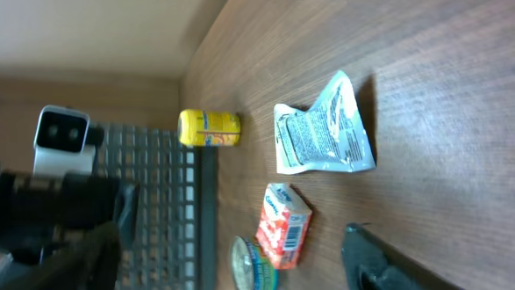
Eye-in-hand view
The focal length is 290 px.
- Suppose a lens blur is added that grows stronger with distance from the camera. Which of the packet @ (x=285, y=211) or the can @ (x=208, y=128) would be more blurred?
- the can
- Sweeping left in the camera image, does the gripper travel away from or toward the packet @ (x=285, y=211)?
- away from
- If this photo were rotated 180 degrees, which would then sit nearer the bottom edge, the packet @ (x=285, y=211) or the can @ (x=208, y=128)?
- the can
